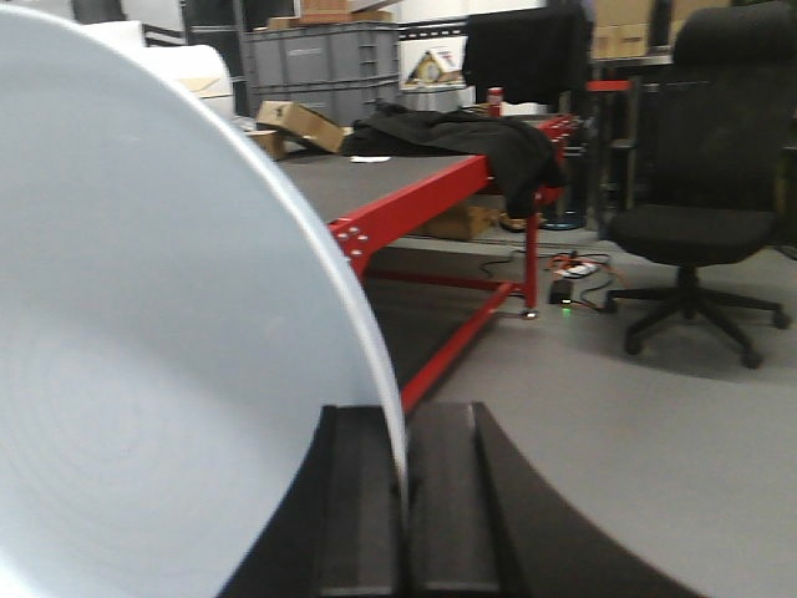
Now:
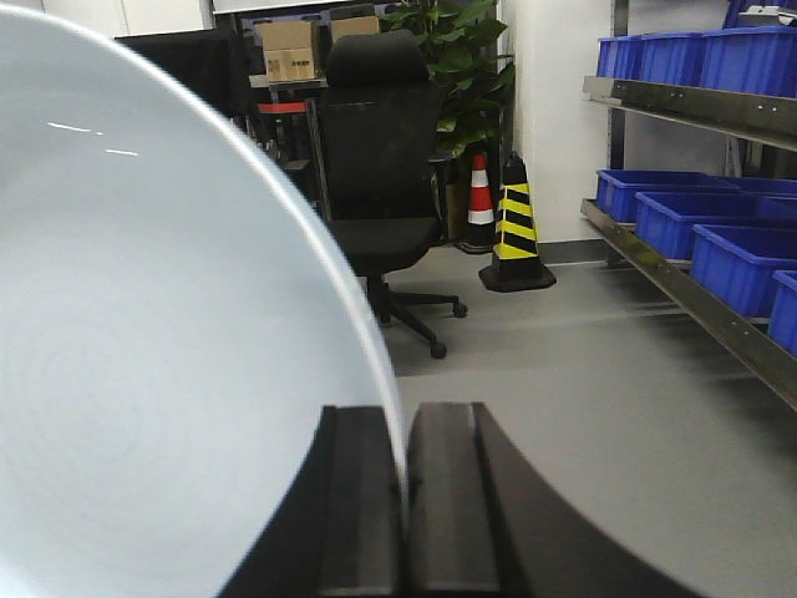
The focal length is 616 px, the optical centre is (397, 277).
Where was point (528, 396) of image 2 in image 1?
[556, 381]
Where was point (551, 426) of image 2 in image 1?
[576, 410]
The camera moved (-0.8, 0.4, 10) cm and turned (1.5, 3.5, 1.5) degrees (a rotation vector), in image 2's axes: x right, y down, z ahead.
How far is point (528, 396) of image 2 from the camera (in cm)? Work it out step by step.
Match in image 1: (556, 381)
Lens distortion: small
Corrected for the turn = (556, 381) rotated by (-1.5, -3.5, -1.5) degrees = (520, 392)
Shift in x = 520 - 528 = -8 px, too small to triangulate
Depth: about 200.1 cm
